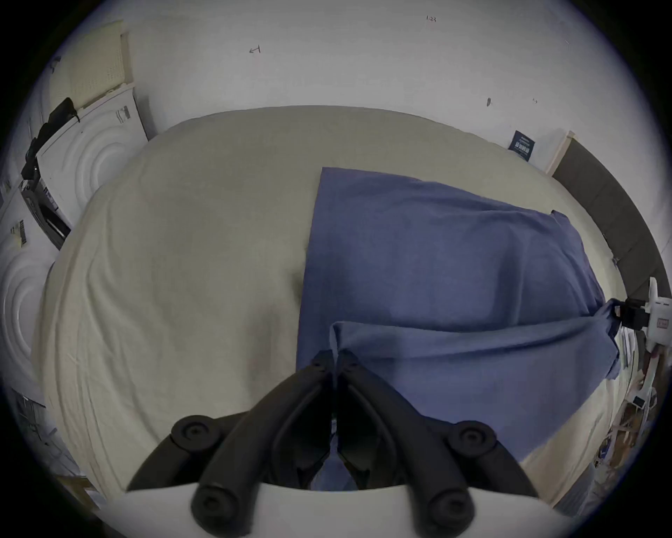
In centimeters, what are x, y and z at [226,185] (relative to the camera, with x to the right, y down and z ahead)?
(-15.1, -11.6, 22.9)

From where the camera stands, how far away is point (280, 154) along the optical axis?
0.28 meters

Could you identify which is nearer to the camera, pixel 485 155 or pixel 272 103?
pixel 485 155

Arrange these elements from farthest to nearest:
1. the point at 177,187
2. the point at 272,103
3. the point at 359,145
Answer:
the point at 272,103, the point at 359,145, the point at 177,187

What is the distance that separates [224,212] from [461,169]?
415 mm

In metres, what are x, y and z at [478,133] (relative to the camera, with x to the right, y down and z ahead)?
(0.649, -0.621, 0.610)

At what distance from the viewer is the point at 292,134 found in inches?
13.45

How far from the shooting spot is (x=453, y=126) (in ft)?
2.01

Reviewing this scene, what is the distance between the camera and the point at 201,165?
0.888 feet

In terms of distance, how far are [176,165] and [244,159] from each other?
178 mm

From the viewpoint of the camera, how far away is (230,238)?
0.587 feet

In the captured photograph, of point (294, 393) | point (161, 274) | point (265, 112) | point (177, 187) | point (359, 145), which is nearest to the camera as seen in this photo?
point (294, 393)

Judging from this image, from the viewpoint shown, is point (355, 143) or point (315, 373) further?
point (355, 143)

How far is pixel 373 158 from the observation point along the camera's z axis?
11.20 inches

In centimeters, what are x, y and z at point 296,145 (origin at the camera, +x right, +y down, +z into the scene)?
(-7.1, -22.1, 30.4)

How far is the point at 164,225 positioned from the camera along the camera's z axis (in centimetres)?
19.0

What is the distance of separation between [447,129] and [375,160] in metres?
0.53

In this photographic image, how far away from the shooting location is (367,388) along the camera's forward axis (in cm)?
7.2

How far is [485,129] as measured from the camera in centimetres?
57.9

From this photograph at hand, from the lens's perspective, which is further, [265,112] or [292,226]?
[265,112]

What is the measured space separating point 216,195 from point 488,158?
0.67m

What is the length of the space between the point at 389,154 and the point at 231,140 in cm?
33.3

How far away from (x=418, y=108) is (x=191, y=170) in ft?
2.69
